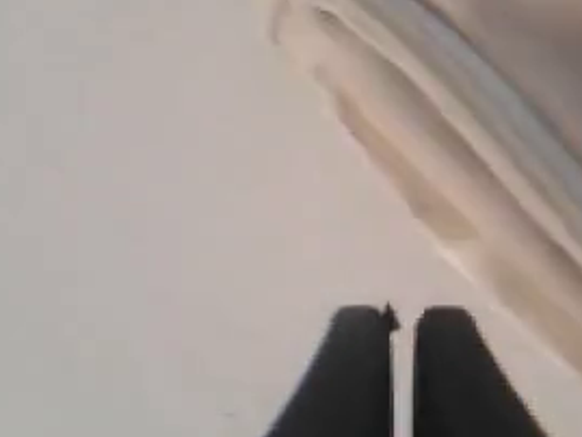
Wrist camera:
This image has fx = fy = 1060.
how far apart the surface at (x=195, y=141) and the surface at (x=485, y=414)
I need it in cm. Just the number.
33.7
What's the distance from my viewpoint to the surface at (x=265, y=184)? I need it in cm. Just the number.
41.3
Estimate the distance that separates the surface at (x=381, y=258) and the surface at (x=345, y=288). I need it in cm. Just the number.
1.9
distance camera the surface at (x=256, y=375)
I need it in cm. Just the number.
42.5
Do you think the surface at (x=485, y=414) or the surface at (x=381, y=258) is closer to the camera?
surface at (x=485, y=414)
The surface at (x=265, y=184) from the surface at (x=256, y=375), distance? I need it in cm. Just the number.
7.4
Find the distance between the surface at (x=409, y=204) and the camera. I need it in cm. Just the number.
37.6
